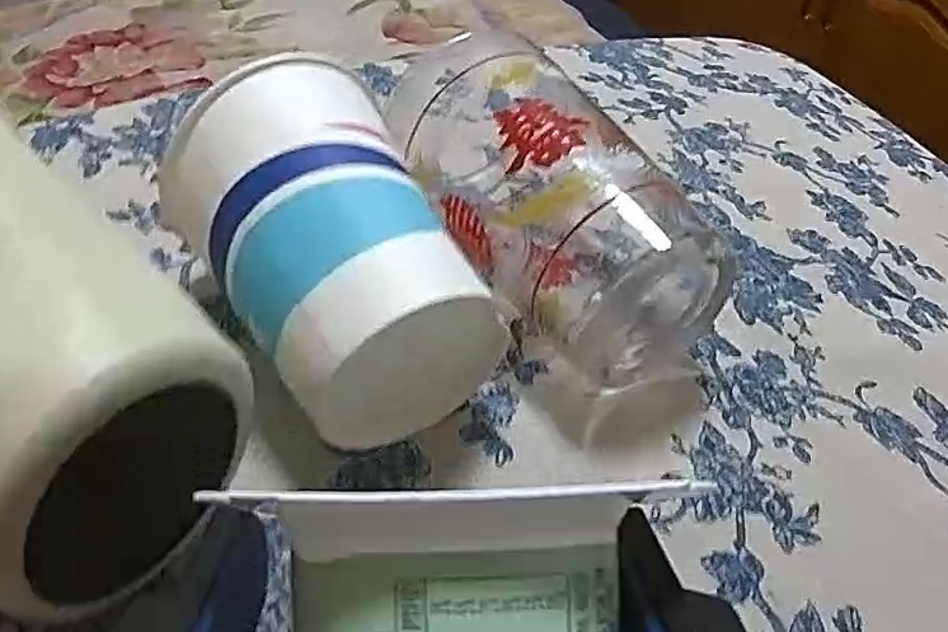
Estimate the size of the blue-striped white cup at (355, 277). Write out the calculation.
Physical size ≈ 10.1 cm
Edge pixels: (214, 87), (453, 410)
Apparent size = √((453 - 214)² + (410 - 87)²) = 402 px
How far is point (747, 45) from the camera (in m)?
0.425
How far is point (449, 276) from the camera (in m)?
0.163
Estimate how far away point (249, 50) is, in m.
1.000
